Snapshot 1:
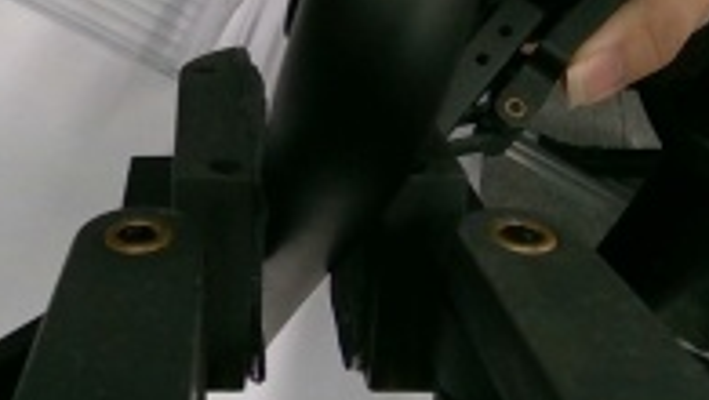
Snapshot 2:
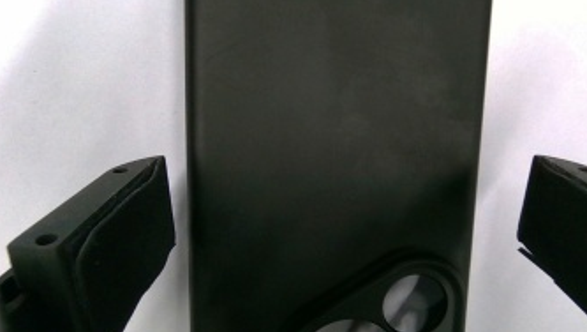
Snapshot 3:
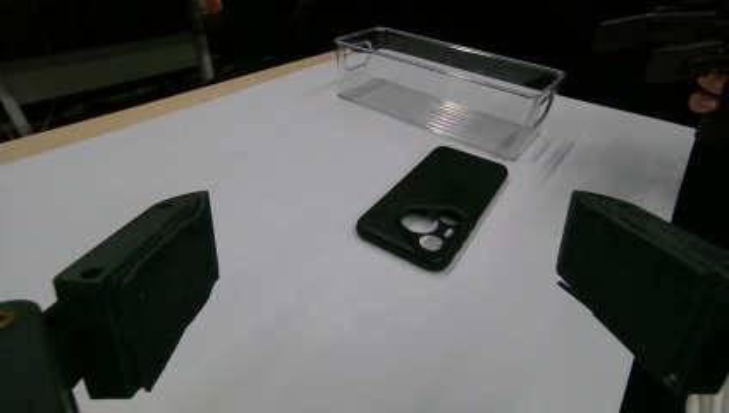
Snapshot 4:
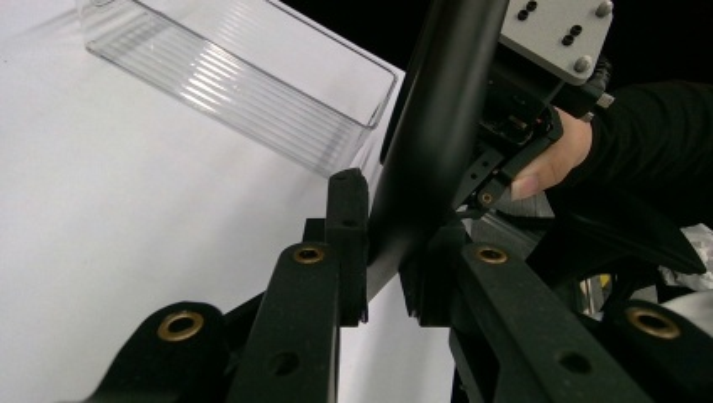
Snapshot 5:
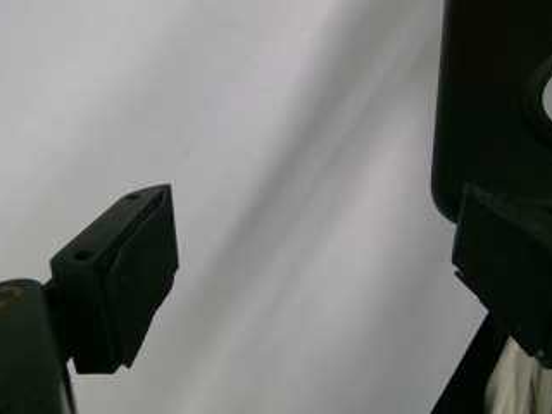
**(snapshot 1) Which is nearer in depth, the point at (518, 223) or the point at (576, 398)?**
The point at (576, 398).

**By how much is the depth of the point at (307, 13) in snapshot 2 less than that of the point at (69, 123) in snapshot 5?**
12.2 centimeters.

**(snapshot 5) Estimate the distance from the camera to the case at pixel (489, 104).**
10.7 centimeters.

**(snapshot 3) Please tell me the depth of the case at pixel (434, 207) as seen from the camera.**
30.9 centimeters.

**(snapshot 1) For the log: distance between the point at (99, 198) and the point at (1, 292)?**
5.2 centimeters.

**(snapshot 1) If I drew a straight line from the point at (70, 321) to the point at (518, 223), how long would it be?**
4.5 centimeters.

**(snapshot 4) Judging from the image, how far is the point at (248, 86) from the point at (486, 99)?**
24.9 centimeters.

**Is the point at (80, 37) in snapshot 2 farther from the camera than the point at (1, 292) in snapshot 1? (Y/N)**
N.

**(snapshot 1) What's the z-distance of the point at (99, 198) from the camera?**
28.6 centimeters.

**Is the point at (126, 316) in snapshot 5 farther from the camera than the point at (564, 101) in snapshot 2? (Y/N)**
N.

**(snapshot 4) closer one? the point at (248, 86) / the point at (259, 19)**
The point at (248, 86).

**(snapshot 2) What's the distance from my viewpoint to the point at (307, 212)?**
9.1 centimeters.

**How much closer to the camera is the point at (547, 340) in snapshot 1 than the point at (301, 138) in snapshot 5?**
15.2 centimeters.

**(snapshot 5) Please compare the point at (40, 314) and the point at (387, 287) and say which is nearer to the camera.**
The point at (40, 314).

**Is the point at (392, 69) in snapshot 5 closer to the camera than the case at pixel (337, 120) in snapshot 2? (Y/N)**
N.

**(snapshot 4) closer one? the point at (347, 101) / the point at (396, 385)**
The point at (396, 385).

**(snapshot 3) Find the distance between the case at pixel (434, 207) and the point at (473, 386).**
14.3 centimeters.

